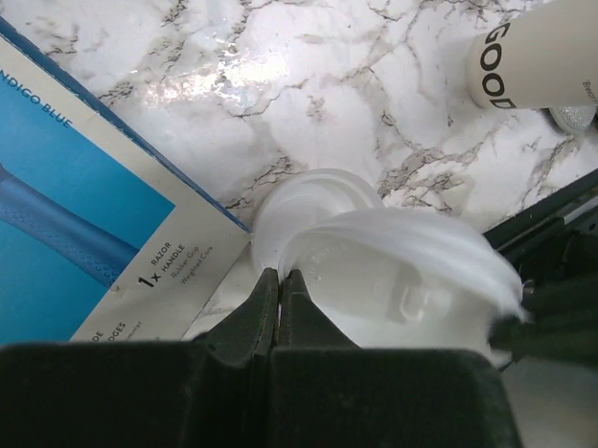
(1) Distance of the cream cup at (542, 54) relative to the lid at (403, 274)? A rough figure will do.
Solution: 0.20 metres
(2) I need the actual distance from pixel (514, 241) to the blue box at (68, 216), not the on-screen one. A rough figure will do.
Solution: 0.39 metres
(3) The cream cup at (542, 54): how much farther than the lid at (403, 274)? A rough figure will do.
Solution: 0.08 metres
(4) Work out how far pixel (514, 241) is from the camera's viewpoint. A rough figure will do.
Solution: 0.38 metres
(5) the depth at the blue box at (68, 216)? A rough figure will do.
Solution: 0.15 metres
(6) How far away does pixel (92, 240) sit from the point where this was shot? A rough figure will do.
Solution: 0.16 metres
